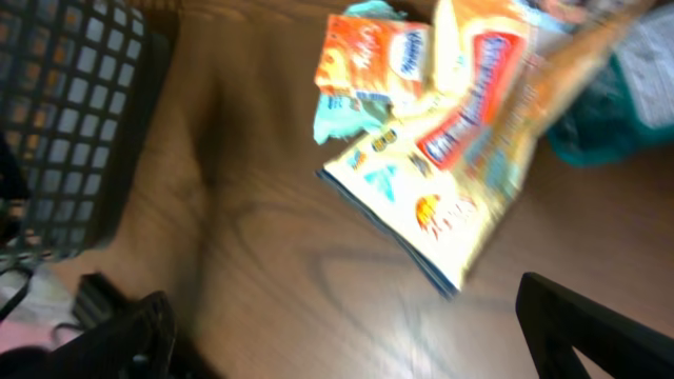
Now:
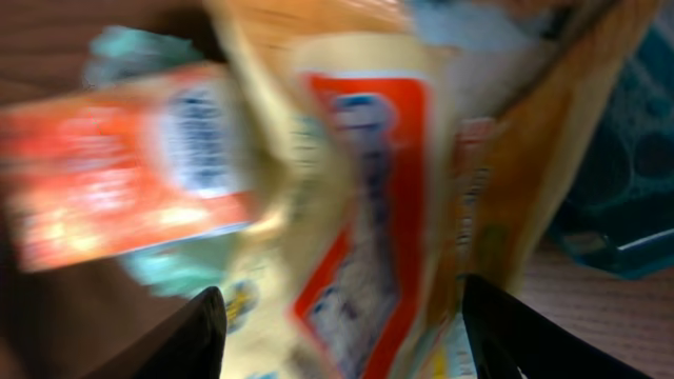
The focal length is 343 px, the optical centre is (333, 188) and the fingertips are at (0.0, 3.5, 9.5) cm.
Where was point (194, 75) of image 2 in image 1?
[417, 25]
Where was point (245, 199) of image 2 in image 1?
[417, 84]
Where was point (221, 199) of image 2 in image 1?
[410, 81]
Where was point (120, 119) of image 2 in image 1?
[382, 32]
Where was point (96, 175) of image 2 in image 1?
[363, 50]
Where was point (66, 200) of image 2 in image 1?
[346, 56]
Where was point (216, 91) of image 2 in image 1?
[424, 34]
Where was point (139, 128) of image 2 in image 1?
[388, 38]
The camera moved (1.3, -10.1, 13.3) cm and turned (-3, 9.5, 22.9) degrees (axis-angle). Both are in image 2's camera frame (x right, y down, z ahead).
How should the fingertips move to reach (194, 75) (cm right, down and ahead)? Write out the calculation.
Same point in image 1: (417, 25)
Lens distortion: small
Corrected for the turn = (417, 25) rotated by (3, -9.5, -22.9) degrees = (287, -4)
Shift in x = 287 − 194 = 93 px
Pixels from centre = 287 − 333 = -46 px
Depth = (focal length × move right − pixels from centre × move ahead) / shift = (343 × 1.3 − (-46) × 13.3) / 93 = (445.9 − (-611.8)) / 93 = 1057.7 / 93 = 11.4 cm
Right of the camera = (x − centre x) × depth / focal length = (194 − 333) × 11.4 / 343 = -4.6 cm
Down from the camera = (y − centre y) × depth / focal length = (75 − 188) × 11.4 / 343 = -3.8 cm
From the fingertips = (right, down, depth) − fingertips = (-4.6, -3.8, 11.4) − (0.0, 3.5, 9.5) = (-4.6, -7.3, 1.9) cm
Between the fingers? no
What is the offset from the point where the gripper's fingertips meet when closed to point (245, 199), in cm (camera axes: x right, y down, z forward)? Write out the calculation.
Same point in image 1: (417, 84)
Lens distortion: small
Corrected for the turn = (417, 84) rotated by (3, -9.5, -22.9) degrees = (311, 53)
Shift in y = 53 − 199 = -146 px
Pixels from centre = 53 − 188 = -135 px
Depth = (focal length × move down − pixels from centre × move ahead) / shift = (343 × (-10.1) − (-135) × 13.3) / (-146) = (-3464.3 − (-1795.5)) / (-146) = -1668.8 / (-146) = 11.4 cm
Right of the camera = (x − centre x) × depth / focal length = (245 − 333) × 11.4 / 343 = -2.9 cm
Down from the camera = (y − centre y) × depth / focal length = (199 − 188) × 11.4 / 343 = 0.4 cm
From the fingertips = (right, down, depth) − fingertips = (-2.9, 0.4, 11.4) − (0.0, 3.5, 9.5) = (-2.9, -3.1, 1.9) cm
Between the fingers? no
